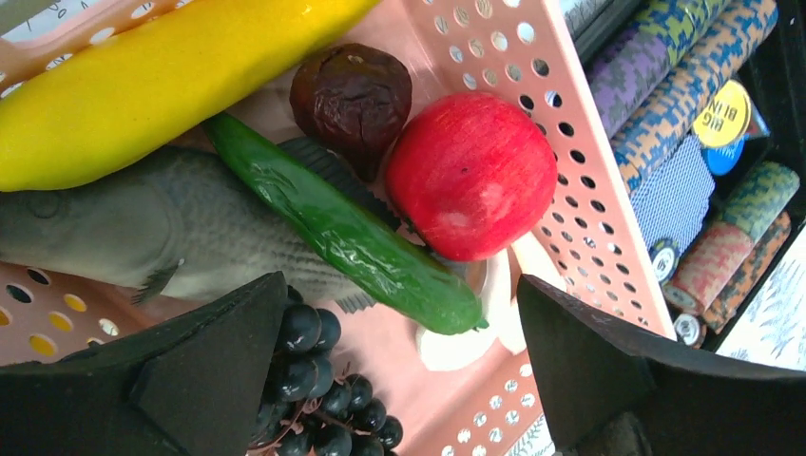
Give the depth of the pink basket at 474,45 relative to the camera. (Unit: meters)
0.181m
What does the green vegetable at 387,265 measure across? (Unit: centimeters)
2.4cm
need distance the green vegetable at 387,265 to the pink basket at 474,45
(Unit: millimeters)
105mm
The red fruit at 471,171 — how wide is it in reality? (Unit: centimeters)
6.5cm
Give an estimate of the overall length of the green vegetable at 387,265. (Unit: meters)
0.138m
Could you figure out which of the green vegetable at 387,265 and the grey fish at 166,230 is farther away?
the green vegetable
